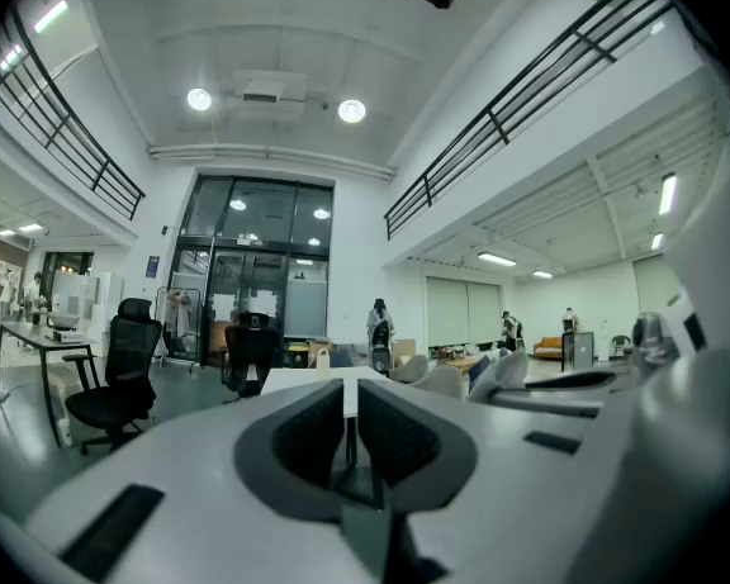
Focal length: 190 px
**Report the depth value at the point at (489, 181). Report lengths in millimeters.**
Its depth is about 1770 millimeters.

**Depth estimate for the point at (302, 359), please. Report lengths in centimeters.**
336.9 centimeters from the camera.

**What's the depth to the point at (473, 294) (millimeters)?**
It's about 5375 millimeters away.

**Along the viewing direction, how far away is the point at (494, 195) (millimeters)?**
Depth: 1729 millimeters.

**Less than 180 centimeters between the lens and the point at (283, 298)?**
No.

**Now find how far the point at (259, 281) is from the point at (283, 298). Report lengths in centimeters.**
The distance is about 61.3 centimeters.

